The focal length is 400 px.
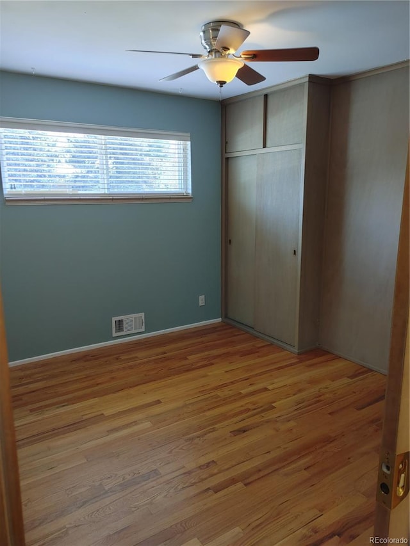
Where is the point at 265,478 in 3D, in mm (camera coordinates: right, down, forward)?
(333, 1130, 2207)

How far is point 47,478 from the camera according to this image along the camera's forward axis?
2219 millimetres

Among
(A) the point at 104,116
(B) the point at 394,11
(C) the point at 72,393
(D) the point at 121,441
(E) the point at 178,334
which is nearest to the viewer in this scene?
(B) the point at 394,11

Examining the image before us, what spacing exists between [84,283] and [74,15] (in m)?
2.29

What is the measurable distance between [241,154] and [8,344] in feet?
9.48

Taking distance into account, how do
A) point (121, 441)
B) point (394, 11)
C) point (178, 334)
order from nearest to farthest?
point (394, 11) → point (121, 441) → point (178, 334)

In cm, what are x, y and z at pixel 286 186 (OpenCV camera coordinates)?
(76, -81, 375)

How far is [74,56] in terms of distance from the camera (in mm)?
2826

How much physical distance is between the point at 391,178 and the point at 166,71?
197 cm

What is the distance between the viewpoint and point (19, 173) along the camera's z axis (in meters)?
3.39

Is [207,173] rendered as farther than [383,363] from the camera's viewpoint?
Yes

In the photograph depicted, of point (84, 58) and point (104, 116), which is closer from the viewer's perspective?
point (84, 58)

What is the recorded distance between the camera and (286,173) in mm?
3732

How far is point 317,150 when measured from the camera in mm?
3566

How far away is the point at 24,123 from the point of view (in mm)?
3359

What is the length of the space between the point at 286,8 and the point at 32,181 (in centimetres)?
242

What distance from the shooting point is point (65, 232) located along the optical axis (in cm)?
366

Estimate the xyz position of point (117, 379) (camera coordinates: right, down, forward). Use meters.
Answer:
(-0.73, 0.89, 3.37)

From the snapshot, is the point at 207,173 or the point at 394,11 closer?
the point at 394,11

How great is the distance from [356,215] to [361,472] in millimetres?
2055

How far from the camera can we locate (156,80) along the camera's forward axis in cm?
350

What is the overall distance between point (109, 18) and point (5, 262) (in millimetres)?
2143

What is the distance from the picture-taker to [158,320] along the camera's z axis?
434 cm
